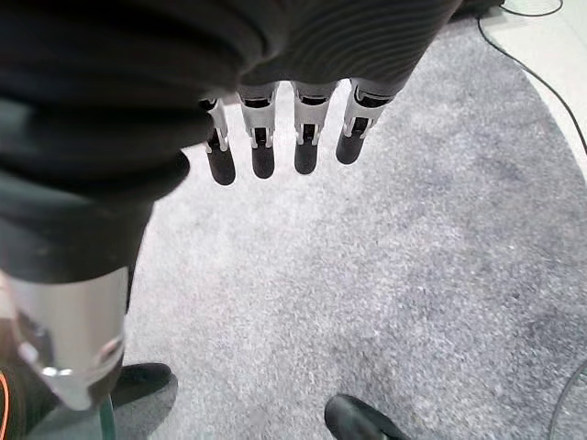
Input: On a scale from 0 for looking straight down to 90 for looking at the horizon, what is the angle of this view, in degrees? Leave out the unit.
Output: 35
